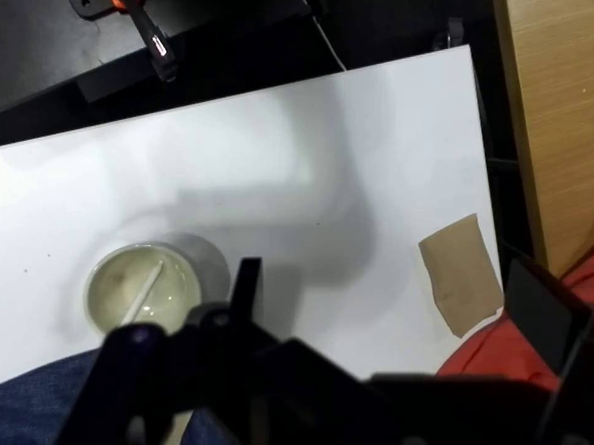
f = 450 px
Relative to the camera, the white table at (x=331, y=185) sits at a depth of 61.8 centimetres.
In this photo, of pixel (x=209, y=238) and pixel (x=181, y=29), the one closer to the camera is pixel (x=181, y=29).
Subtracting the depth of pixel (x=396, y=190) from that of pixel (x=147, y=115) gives -10.1 centimetres.
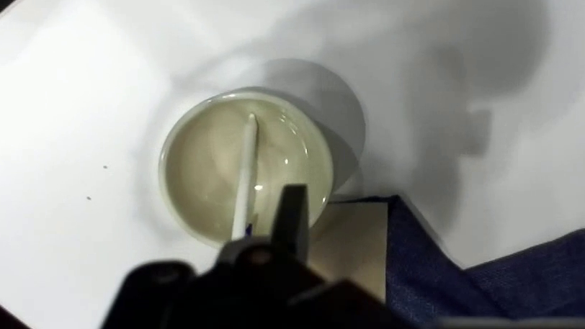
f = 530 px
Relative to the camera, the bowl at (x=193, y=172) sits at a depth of 41.4 centimetres.
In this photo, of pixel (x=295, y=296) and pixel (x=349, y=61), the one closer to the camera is pixel (x=295, y=296).
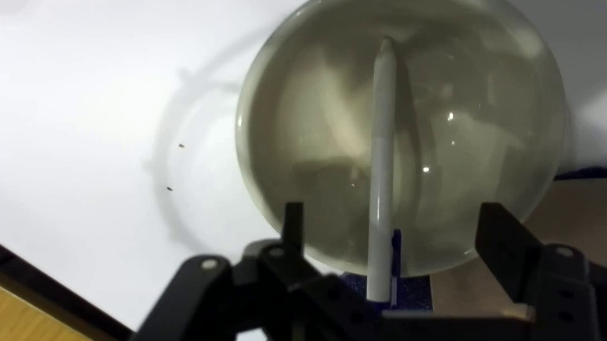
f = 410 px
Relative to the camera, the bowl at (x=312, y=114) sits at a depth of 18.4 centimetres.
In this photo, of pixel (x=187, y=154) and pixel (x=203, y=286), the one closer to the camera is pixel (x=203, y=286).
